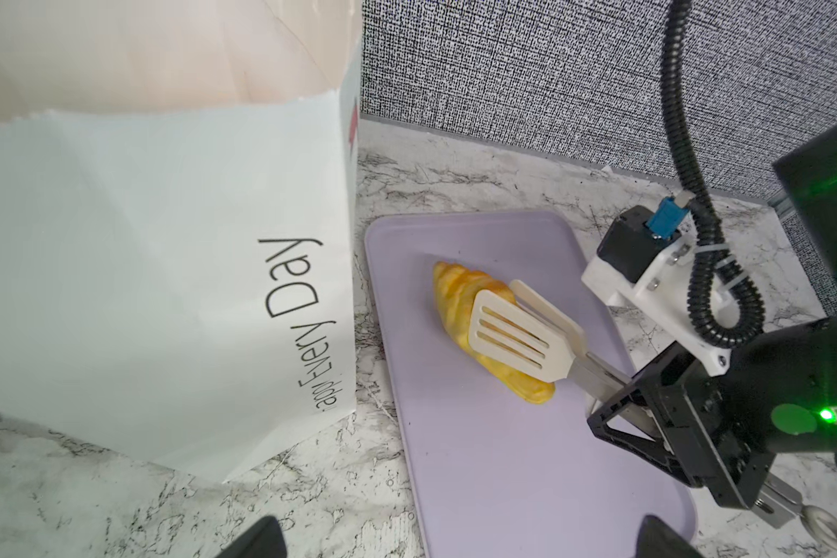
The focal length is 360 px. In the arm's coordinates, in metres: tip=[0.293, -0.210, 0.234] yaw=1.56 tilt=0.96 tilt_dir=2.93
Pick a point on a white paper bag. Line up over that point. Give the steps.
White paper bag: at (142, 133)
Going straight down, the gripper lands at: (378, 529)
Gap right in the picture ≈ -0.077 m
Gap up in the picture ≈ 0.072 m
Picture right, in the arm's axes = (cos(yaw), sin(yaw)) = (cos(1.56), sin(1.56)) = (0.011, 1.000)
Picture up, in the arm's axes = (-sin(yaw), cos(yaw)) = (-1.000, 0.011)
Move = gap right × picture right + gap up × picture up = -0.077 × (0.011, 1.000) + 0.072 × (-1.000, 0.011) = (-0.073, -0.076) m
Target = tip + move = (0.293, -0.210) + (-0.073, -0.076) = (0.220, -0.286) m
Distance to move = √((-0.073)² + (-0.076)²) = 0.105 m
Already lined up (within 0.02 m)? 0.105 ≥ 0.02, so no
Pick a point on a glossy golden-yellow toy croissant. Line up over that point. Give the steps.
Glossy golden-yellow toy croissant: at (457, 283)
Going straight down, the gripper lands at: (378, 529)
Gap right in the picture ≈ 0.048 m
Gap up in the picture ≈ 0.181 m
Picture right, in the arm's axes = (cos(yaw), sin(yaw)) = (cos(1.56), sin(1.56)) = (0.011, 1.000)
Picture up, in the arm's axes = (-sin(yaw), cos(yaw)) = (-1.000, 0.011)
Move = gap right × picture right + gap up × picture up = 0.048 × (0.011, 1.000) + 0.181 × (-1.000, 0.011) = (-0.180, 0.050) m
Target = tip + move = (0.293, -0.210) + (-0.180, 0.050) = (0.113, -0.160) m
Distance to move = √((-0.180)² + 0.050²) = 0.187 m
Already lined up (within 0.02 m)? 0.187 ≥ 0.02, so no
